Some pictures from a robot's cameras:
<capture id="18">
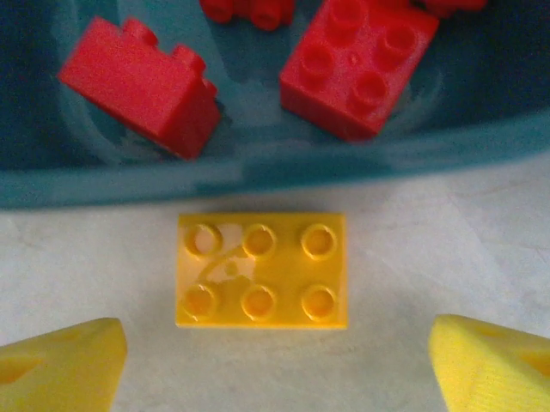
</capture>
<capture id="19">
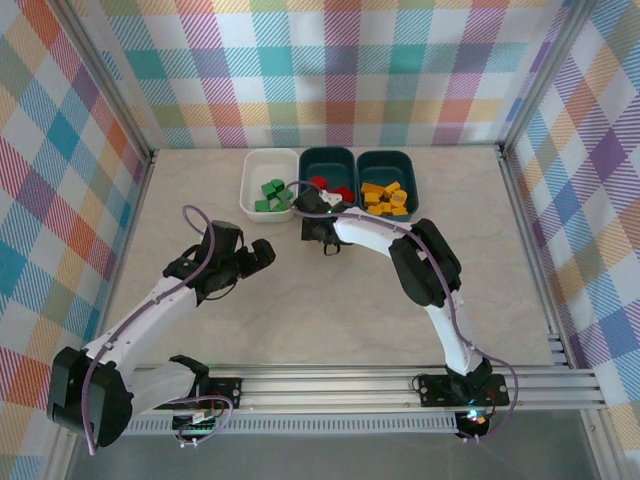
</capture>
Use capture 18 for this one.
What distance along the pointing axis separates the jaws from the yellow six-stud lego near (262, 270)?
Approx. 7 mm.

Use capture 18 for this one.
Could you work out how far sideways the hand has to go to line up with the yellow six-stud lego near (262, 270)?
Left: 4 mm.

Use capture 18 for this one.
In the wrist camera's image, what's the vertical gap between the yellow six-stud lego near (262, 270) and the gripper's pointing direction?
Up: 16 mm.

